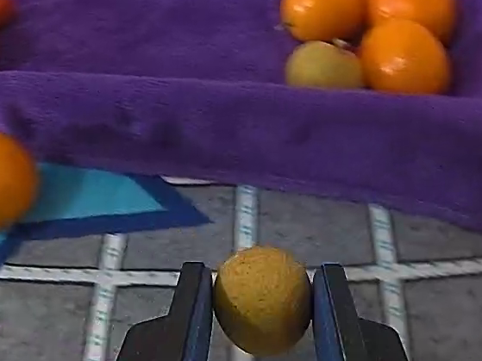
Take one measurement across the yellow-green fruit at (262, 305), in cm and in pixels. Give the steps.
Actual size ≈ 2.5 cm
Endpoints: (262, 246), (262, 357)
Size in the image = 357 - 246 = 111 px
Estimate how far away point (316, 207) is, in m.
0.17
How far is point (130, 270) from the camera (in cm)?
15.7
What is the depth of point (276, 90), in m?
0.16
